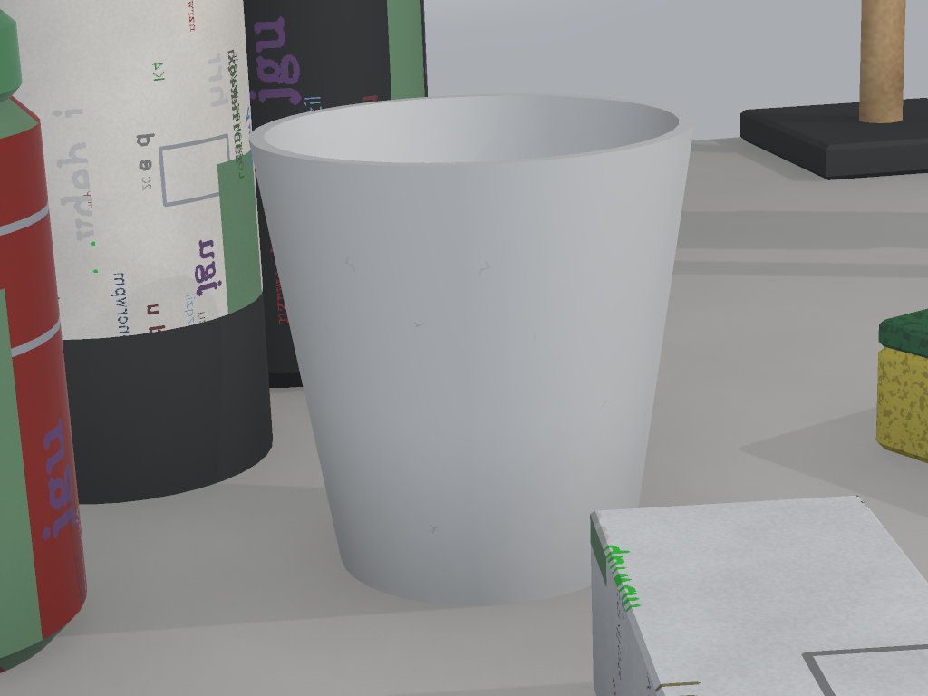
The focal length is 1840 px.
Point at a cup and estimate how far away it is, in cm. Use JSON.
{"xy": [476, 324], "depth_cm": 34.0}
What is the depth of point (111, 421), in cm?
42.4
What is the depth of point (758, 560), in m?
0.29
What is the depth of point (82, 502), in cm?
42.9
